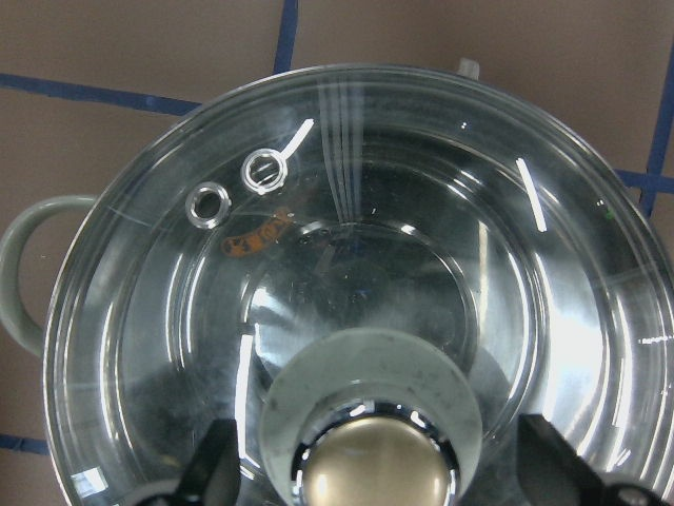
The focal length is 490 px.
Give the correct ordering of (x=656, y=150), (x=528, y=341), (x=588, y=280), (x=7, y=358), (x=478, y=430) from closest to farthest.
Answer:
(x=478, y=430) → (x=588, y=280) → (x=528, y=341) → (x=656, y=150) → (x=7, y=358)

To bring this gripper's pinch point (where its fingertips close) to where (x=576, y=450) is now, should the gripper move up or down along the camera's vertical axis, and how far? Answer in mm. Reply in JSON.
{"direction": "down", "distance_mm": 26}

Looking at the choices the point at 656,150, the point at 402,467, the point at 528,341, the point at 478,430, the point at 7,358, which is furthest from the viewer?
the point at 7,358

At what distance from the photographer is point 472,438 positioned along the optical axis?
15.1 cm

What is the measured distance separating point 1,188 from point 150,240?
19.5cm

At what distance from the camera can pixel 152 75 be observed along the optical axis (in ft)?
1.005

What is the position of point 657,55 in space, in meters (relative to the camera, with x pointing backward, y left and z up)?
(-0.300, -0.195, 0.121)

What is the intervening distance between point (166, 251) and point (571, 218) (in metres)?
0.165

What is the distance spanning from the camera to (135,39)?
0.304 meters

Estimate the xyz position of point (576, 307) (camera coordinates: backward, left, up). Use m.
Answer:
(-0.209, -0.100, -0.025)

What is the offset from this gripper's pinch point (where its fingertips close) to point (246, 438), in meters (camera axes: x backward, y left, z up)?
(-0.068, 0.056, -0.028)

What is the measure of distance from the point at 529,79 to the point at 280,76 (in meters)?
0.192

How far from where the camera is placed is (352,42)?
0.990ft

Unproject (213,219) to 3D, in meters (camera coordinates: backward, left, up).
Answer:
(-0.203, 0.054, 0.012)

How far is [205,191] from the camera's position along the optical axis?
19.7 cm

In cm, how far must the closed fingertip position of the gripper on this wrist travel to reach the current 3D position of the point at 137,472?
10.8

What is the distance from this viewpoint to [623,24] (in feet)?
0.978

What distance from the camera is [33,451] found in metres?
0.335

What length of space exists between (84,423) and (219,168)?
0.370ft

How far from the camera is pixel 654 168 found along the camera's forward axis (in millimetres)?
307

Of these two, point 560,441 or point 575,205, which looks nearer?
point 560,441

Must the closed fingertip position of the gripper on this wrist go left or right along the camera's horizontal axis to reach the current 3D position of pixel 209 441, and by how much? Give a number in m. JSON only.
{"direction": "left", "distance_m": 0.047}

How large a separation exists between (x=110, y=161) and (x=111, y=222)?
15.6cm

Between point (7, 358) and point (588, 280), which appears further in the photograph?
point (7, 358)

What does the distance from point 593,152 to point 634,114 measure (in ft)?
0.534

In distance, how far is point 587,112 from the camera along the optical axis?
0.304 meters

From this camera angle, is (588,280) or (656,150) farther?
(656,150)
